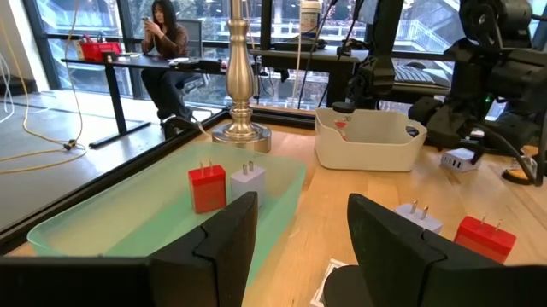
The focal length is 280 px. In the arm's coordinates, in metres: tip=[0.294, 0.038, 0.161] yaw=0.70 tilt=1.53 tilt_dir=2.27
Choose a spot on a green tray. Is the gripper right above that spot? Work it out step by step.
Green tray: pixel (122, 224)
Where the gripper would land: below the picture
Gap right in the picture ≈ -0.191 m
Gap up in the picture ≈ 0.186 m
Picture right, in the arm's axes = (cos(yaw), sin(yaw)) = (cos(0.70), sin(0.70)) = (0.765, 0.644)
Picture up, in the arm's axes = (-sin(yaw), cos(yaw)) = (-0.644, 0.765)
Move = gap right · picture right + gap up · picture up = -0.191 · (0.765, 0.644) + 0.186 · (-0.644, 0.765) = (-0.266, 0.019) m
New position = tip + move = (0.294, 0.038) + (-0.266, 0.019) = (0.028, 0.057) m
Distance to move = √((-0.266)² + 0.019²) = 0.267 m
Lined up (within 0.02 m)? 0.267 ≥ 0.02, so no
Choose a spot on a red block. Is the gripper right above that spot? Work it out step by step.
Red block: pixel (208, 177)
Where the gripper would land: below the picture
Gap right in the picture ≈ -0.095 m
Gap up in the picture ≈ 0.236 m
Picture right, in the arm's axes = (cos(yaw), sin(yaw)) = (cos(0.70), sin(0.70)) = (0.765, 0.644)
Picture up, in the arm's axes = (-sin(yaw), cos(yaw)) = (-0.644, 0.765)
Move = gap right · picture right + gap up · picture up = -0.095 · (0.765, 0.644) + 0.236 · (-0.644, 0.765) = (-0.225, 0.119) m
New position = tip + move = (0.294, 0.038) + (-0.225, 0.119) = (0.069, 0.157) m
Distance to move = √((-0.225)² + 0.119²) = 0.255 m
Lined up (within 0.02 m)? 0.255 ≥ 0.02, so no
